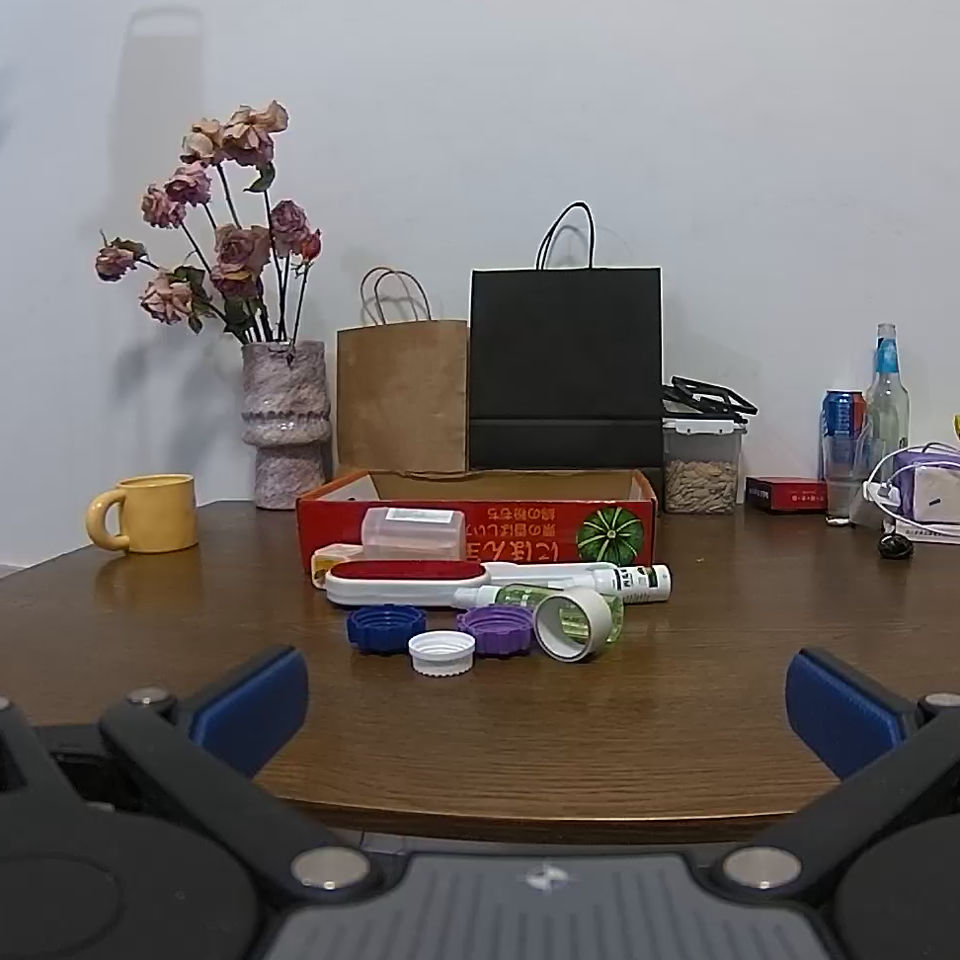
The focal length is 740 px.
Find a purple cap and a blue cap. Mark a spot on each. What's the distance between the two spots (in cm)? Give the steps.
Purple cap: pixel (495, 628), depth ~ 46.6 cm
Blue cap: pixel (383, 628), depth ~ 46.2 cm
Gap across the image ~ 7.3 cm
Depth gap = 46.6 - 46.2 = 0.4 cm
Total distance = sqrt(gap across the image**2 + depth gap**2) = sqrt(7.3**2 + 0.4**2) = 7.3 cm
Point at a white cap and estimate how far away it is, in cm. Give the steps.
Location: (442, 651)
Edges: (409, 654), (475, 654)
Apparent span = 475 - 409 = 66 px
Actual span ~ 4.0 cm
Depth = focal length * actual span / apparent span = 740 * 4.0 / 66 = 44.8 cm
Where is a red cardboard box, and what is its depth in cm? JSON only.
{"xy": [480, 522], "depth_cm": 64.4}
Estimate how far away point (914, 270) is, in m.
0.988
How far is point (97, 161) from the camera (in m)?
1.074
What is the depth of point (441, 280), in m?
1.054
